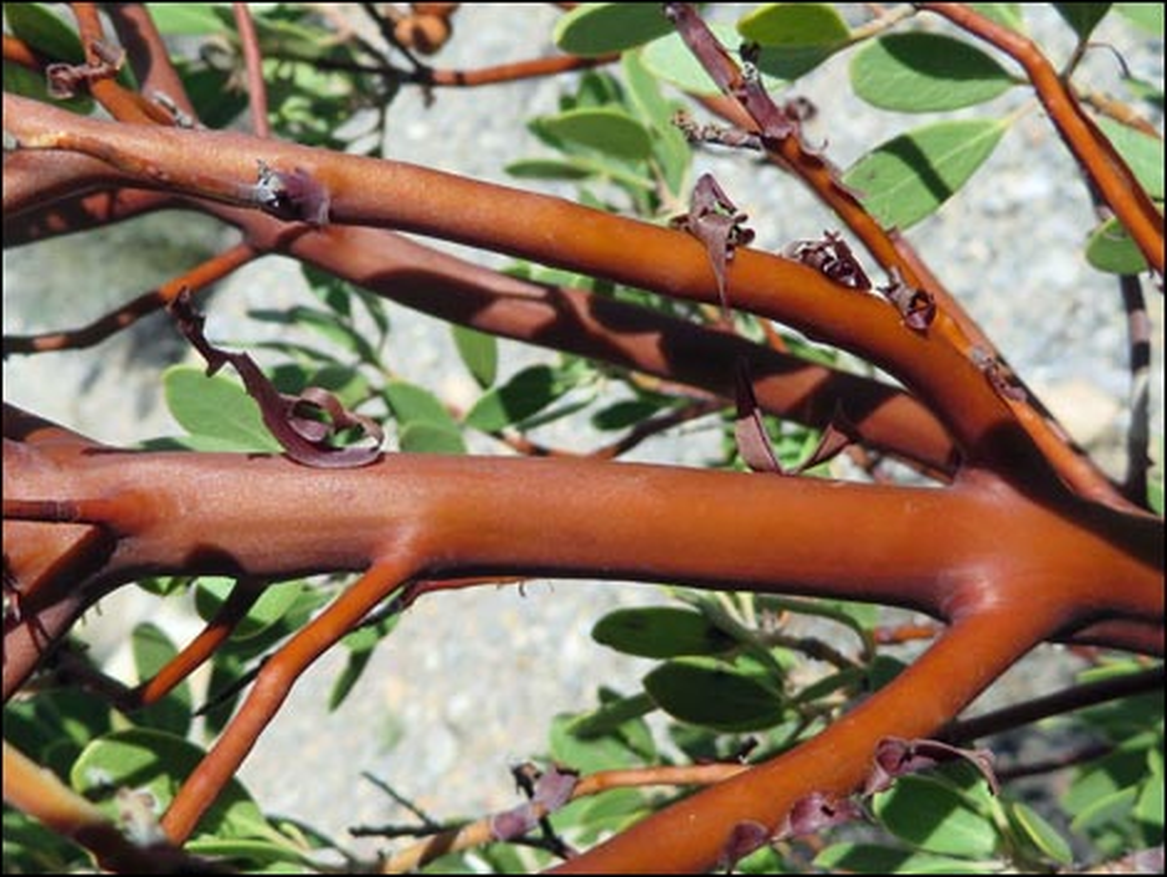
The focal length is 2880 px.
How far is the green leaf at (160, 778) located from point (199, 478)? A rough figure will do. Say it as you would aloud. one hundred fifty-six millimetres
What distance is there between point (912, 306) and point (567, 749)? A rough figure will do. Say it as you would aloud. two hundred thirty-one millimetres
Please compare the green leaf at (160, 778) and point (785, 291) and say which is nearer to the camera. point (785, 291)
Need depth of point (199, 478) from the camera. A rough figure will do. Say it as you would aloud. three hundred twenty-eight millimetres
